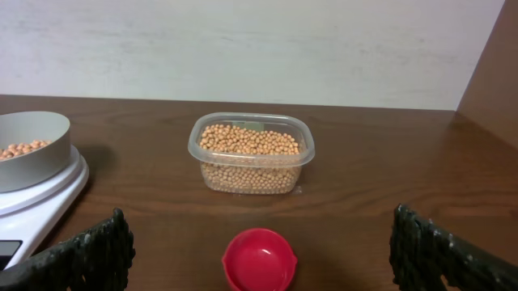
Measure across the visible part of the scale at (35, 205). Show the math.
Physical size ≈ 5.5 cm
Edge pixels: (14, 191), (55, 222)
Size in the image = √((55 − 14)² + (222 − 191)²) = 51 px
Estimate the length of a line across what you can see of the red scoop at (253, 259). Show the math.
Physical size ≈ 6.6 cm
Edge pixels: (222, 259), (296, 259)
Size in the image = 296 − 222 = 74 px
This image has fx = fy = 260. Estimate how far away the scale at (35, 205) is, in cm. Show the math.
Depth = focal length × physical size ÷ size in the image = 260 × 5.5 ÷ 51 = 28.0 cm
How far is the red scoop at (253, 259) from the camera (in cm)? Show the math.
Depth = focal length × physical size ÷ size in the image = 260 × 6.6 ÷ 74 = 23.2 cm
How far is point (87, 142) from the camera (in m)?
0.448
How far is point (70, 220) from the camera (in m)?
0.305
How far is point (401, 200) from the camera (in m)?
0.355
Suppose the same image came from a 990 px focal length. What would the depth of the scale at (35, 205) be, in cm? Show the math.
Depth = focal length × physical size ÷ size in the image = 990 × 5.5 ÷ 51 = 106.8 cm
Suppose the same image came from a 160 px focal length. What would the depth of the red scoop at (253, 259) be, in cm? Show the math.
Depth = focal length × physical size ÷ size in the image = 160 × 6.6 ÷ 74 = 14.3 cm
